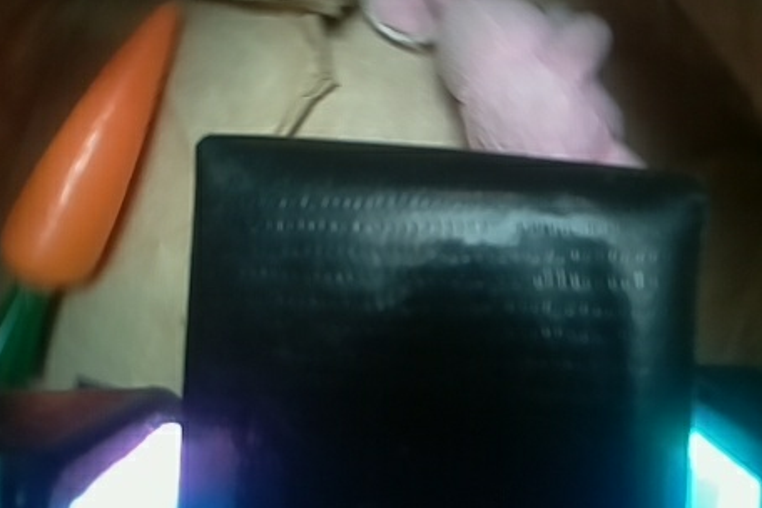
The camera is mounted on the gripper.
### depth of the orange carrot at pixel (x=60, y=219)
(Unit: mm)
165 millimeters

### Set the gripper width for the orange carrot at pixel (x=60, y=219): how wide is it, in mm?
24 millimeters

